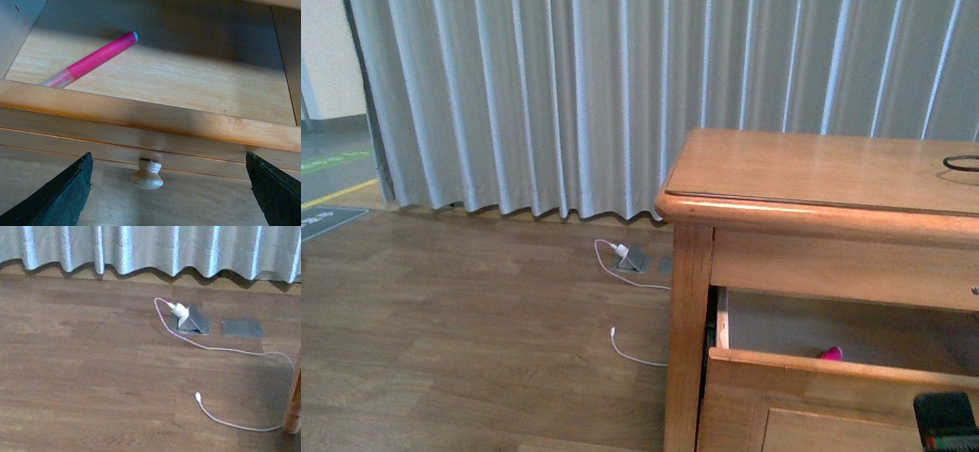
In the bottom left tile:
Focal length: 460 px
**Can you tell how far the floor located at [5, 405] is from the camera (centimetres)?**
about 102.5 centimetres

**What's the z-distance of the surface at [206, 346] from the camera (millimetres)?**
about 1329 millimetres

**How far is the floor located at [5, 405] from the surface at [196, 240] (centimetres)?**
about 98.5 centimetres

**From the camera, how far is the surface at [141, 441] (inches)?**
about 37.0 inches

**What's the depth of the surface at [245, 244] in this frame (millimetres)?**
about 1706 millimetres

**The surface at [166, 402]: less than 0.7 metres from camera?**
no

